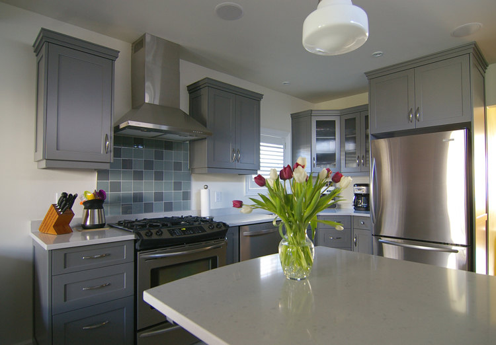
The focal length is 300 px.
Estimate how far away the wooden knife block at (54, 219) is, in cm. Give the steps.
Edges: (38, 230), (72, 230)
True size ≈ 24.1 cm
Size in the image = 72 - 38 = 34 px
Depth = focal length × true size / size in the image = 300 × 24.1 / 34 = 212.6 cm
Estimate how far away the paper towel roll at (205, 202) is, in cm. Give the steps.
Edges: (205, 184), (205, 217)
True size ≈ 34.1 cm
Size in the image = 217 - 184 = 33 px
Depth = focal length × true size / size in the image = 300 × 34.1 / 33 = 310.0 cm
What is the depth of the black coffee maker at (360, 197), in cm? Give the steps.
Edges: (361, 183), (361, 210)
True size ≈ 37.5 cm
Size in the image = 210 - 183 = 27 px
Depth = focal length × true size / size in the image = 300 × 37.5 / 27 = 416.7 cm
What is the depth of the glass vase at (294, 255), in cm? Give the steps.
Edges: (305, 235), (304, 278)
True size ≈ 17.3 cm
Size in the image = √((305 - 304)² + (278 - 235)²) = 43 px
Depth = focal length × true size / size in the image = 300 × 17.3 / 43 = 120.7 cm
